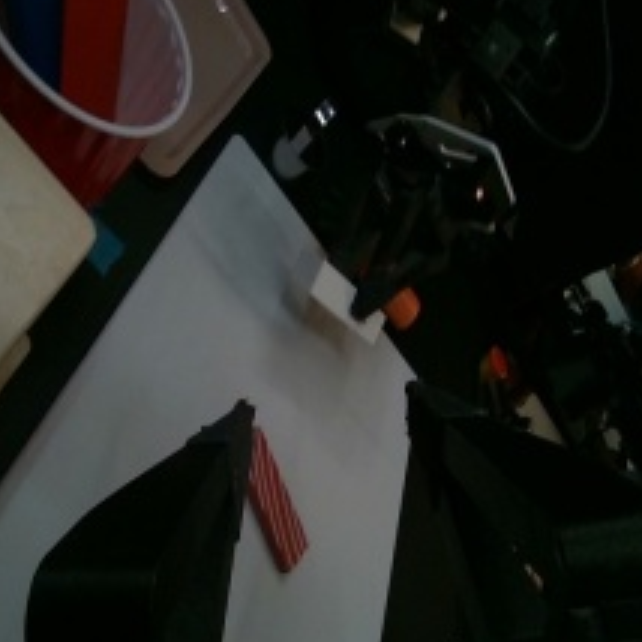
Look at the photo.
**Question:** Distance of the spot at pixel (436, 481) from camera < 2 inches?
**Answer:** no

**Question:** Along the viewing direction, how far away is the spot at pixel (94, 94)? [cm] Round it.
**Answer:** around 26 centimeters

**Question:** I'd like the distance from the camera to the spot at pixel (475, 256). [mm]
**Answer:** around 705 millimeters

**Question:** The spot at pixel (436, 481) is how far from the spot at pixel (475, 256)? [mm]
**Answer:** around 621 millimeters

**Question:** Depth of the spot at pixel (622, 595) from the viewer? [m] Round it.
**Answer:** around 0.07 meters

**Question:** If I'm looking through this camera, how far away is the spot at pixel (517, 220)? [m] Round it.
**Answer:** around 0.83 meters

